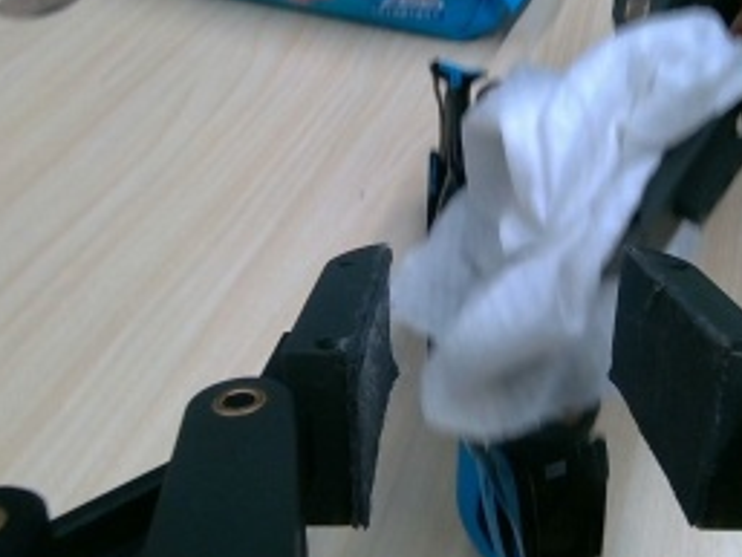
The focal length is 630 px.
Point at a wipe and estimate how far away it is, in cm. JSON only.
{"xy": [503, 290], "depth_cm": 8.9}
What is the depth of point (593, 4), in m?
0.328
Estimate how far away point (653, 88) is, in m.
0.103
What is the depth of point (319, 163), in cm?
26.0
